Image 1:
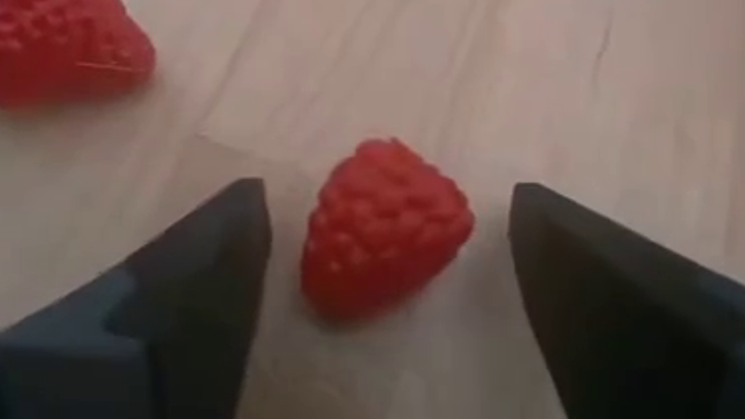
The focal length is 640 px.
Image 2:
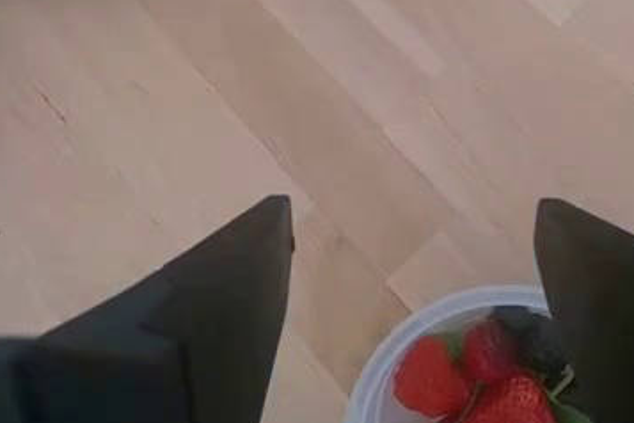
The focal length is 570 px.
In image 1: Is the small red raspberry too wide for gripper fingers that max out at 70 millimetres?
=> No.
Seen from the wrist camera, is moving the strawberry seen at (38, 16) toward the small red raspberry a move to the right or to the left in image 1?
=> Right.
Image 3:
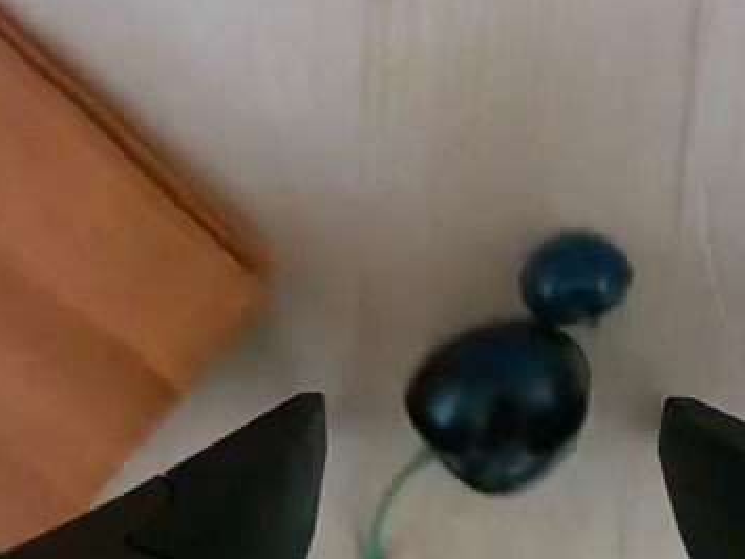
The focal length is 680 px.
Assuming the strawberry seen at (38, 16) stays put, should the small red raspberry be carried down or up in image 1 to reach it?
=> Up.
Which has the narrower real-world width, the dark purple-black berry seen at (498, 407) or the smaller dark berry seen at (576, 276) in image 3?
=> The smaller dark berry.
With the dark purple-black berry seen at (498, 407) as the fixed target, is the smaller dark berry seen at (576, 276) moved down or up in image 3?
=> Down.
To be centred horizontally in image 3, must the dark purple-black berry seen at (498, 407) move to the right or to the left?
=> Left.
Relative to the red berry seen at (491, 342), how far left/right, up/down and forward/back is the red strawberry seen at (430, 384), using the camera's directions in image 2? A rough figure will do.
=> Left 22 millimetres, down 16 millimetres, forward 1 millimetre.
